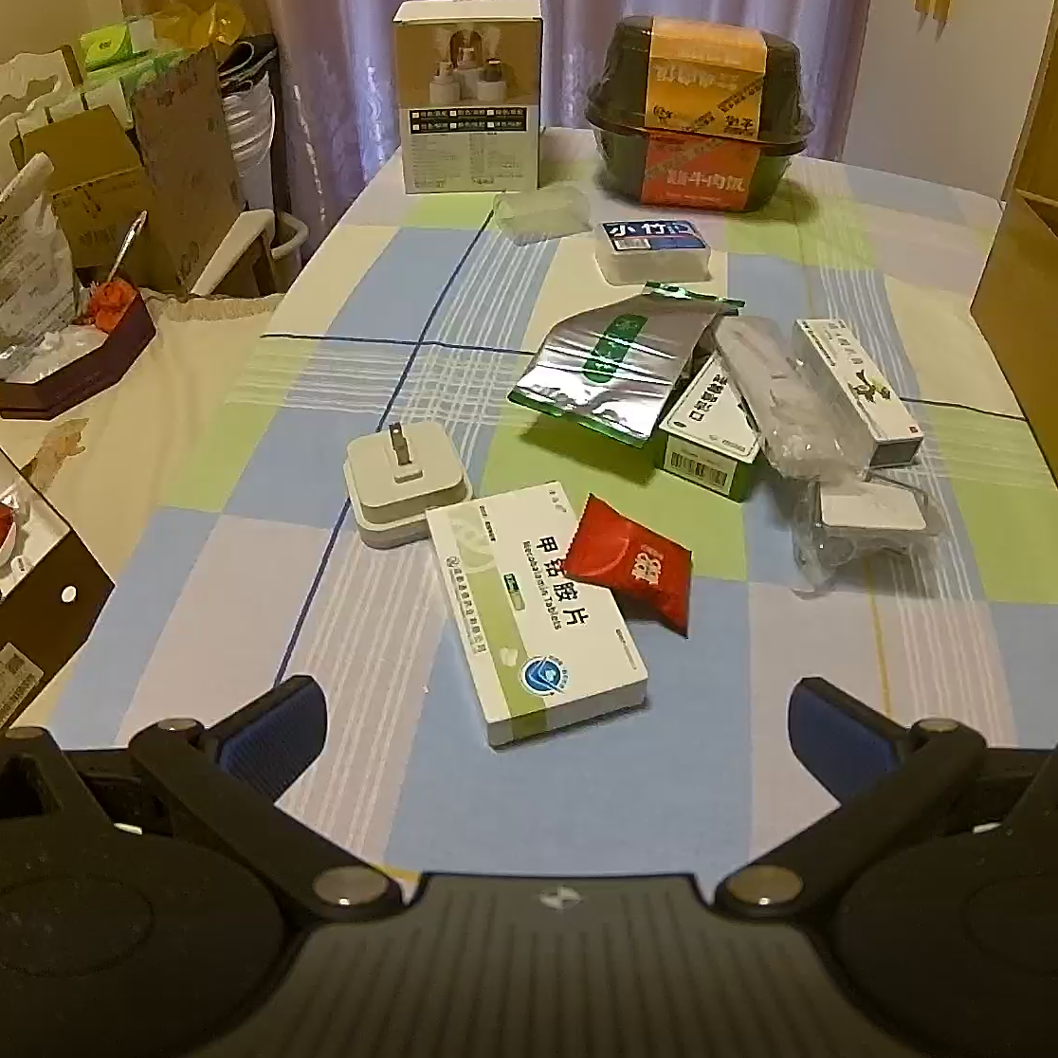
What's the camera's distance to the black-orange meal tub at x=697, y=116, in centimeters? 53.4 centimeters
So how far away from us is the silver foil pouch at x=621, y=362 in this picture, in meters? 0.400 meters
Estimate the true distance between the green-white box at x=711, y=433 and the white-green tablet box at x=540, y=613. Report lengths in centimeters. 14.7 centimeters
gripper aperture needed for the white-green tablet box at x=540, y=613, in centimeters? 6.7 centimeters
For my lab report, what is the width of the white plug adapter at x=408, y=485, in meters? 0.062 meters
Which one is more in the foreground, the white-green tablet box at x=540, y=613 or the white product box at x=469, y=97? the white-green tablet box
